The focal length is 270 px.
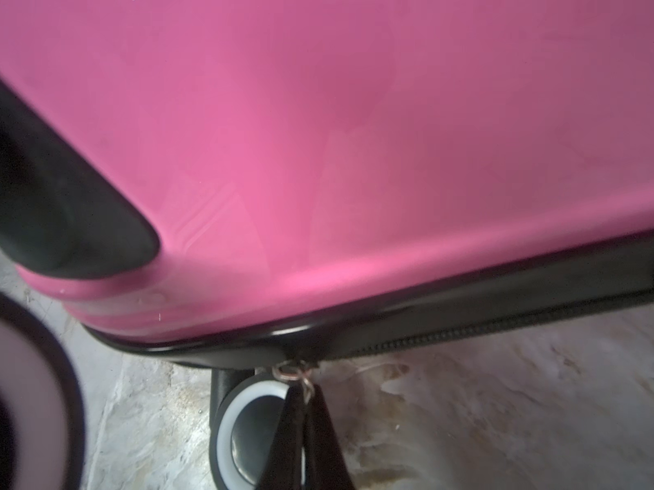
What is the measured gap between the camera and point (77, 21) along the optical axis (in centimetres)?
3.9

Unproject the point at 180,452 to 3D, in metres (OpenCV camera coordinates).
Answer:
(-0.097, 0.127, 0.174)

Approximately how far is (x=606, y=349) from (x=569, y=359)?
0.066 ft

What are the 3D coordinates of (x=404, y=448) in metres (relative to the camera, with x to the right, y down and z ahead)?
(0.042, 0.106, 0.159)

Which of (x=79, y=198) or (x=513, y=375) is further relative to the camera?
(x=513, y=375)

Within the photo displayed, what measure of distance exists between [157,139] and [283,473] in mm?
69

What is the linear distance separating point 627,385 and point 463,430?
86 millimetres

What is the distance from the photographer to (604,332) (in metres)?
0.17

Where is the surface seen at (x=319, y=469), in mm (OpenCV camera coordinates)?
(-2, 47, 62)

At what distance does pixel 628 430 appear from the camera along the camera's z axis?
151mm

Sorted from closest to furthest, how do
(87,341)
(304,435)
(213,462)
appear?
1. (304,435)
2. (213,462)
3. (87,341)

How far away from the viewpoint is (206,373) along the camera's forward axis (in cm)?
19.3

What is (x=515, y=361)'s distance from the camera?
0.17 metres

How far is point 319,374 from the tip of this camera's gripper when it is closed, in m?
0.09

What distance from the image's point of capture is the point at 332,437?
2.81 inches

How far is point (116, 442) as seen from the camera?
7.18 inches

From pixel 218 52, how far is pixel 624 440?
0.23 m

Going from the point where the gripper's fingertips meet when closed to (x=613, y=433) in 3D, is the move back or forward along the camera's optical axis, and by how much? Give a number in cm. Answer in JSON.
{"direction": "forward", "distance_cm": 5.6}

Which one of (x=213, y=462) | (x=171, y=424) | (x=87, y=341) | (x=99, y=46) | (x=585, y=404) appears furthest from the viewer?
(x=87, y=341)

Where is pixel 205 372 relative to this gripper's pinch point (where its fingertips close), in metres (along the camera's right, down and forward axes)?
(-0.081, 0.036, 0.099)

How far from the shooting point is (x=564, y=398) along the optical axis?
0.16 meters

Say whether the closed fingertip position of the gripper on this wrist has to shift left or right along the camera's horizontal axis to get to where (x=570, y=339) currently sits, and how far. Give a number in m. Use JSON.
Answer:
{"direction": "right", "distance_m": 0.147}

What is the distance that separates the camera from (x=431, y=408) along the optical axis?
16.6 cm

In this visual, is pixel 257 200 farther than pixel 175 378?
No

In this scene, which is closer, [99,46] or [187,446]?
[99,46]
